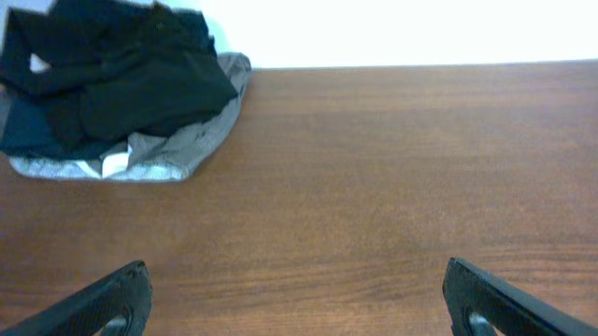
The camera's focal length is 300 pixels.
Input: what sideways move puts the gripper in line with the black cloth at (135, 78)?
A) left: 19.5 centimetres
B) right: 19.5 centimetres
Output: A) left: 19.5 centimetres
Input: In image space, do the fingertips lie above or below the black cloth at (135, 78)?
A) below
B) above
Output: A) below
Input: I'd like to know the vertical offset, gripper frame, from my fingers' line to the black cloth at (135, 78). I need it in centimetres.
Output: Up: 1.0 centimetres.
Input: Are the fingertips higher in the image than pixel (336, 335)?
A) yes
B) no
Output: A) yes
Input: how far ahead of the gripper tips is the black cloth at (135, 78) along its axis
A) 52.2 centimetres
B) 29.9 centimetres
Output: B) 29.9 centimetres
